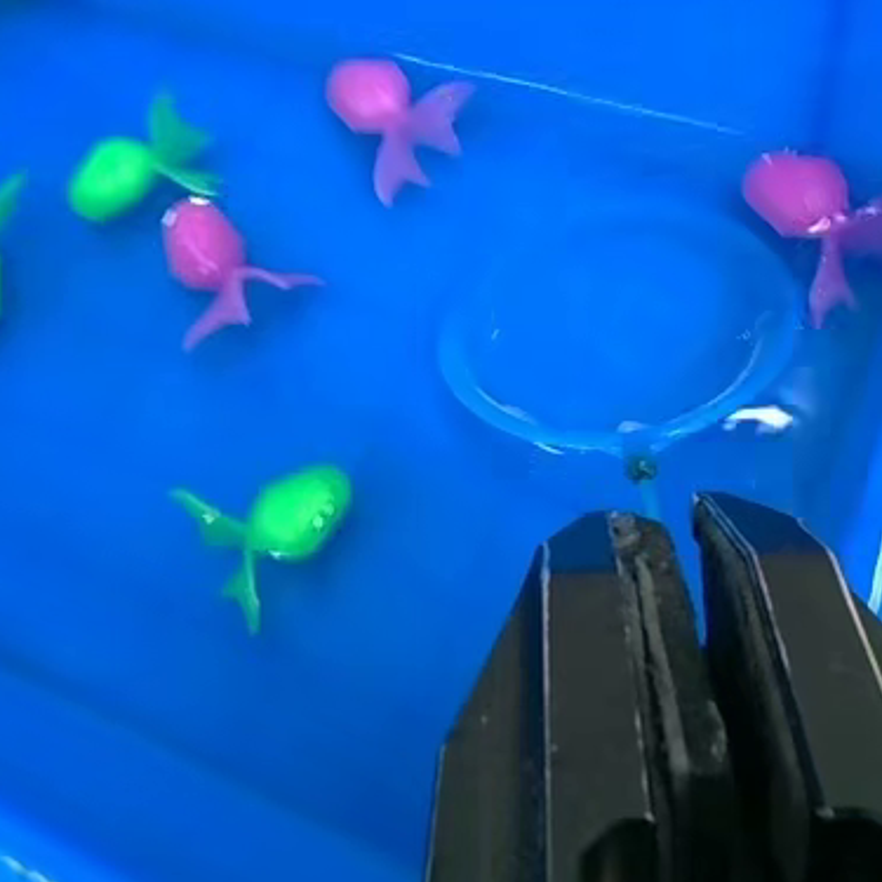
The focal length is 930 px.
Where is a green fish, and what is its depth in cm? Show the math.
Location: (121, 170)
Opposite edges: (79, 170), (207, 140)
Size in pixels = √((207 − 79)² + (170 − 140)²) = 131 px
Actual size ≈ 3.1 cm
Depth = focal length × actual size ÷ size in pixels = 930 × 3.1 ÷ 131 = 22.0 cm
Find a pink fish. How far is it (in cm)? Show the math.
Location: (365, 92)
Opposite edges: (366, 133), (461, 82)
Size in pixels = √((461 − 366)² + (133 − 82)²) = 108 px
Actual size ≈ 2.6 cm
Depth = focal length × actual size ÷ size in pixels = 930 × 2.6 ÷ 108 = 22.4 cm
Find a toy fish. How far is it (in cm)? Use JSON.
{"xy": [297, 516], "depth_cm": 18.2}
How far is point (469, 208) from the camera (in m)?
0.210
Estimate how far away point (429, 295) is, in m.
0.205
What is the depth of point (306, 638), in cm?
18.6
